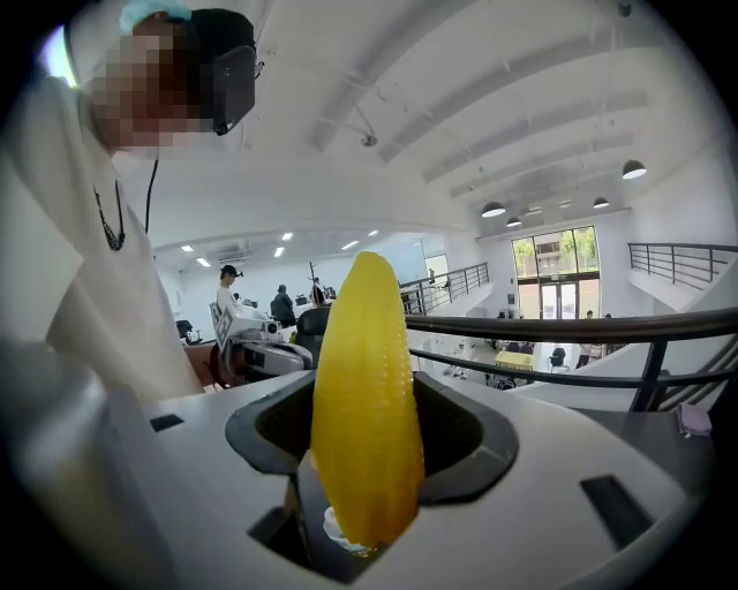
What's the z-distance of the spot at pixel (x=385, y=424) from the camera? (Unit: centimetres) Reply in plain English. Around 7.6 cm.
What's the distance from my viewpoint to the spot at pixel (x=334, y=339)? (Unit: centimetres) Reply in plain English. Estimated at 10.0 cm.
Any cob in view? Yep.
